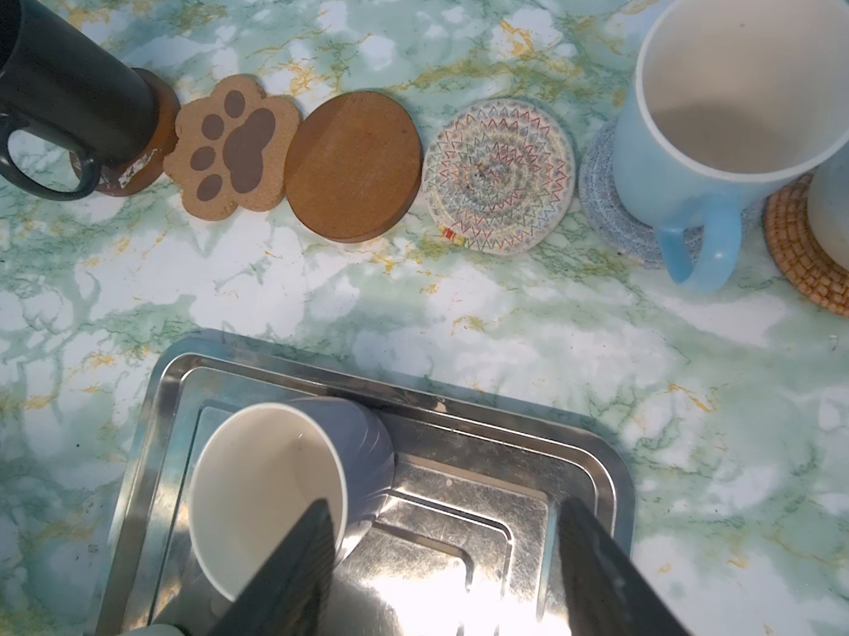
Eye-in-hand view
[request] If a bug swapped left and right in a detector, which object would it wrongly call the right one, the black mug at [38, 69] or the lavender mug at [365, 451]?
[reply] The black mug
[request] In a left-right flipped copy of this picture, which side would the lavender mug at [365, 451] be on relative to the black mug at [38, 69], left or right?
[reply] Left
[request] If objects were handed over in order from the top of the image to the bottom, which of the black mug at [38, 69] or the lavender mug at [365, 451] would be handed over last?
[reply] The lavender mug
